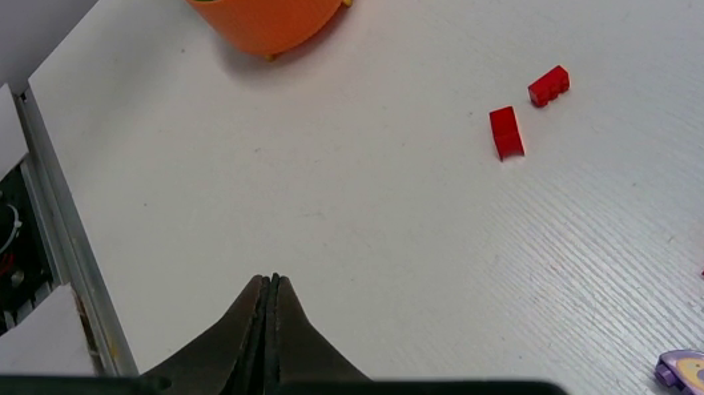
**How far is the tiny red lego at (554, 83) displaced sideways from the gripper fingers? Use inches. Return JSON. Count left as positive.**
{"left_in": -7.0}

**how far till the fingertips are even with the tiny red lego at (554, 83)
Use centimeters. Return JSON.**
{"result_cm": 21.1}

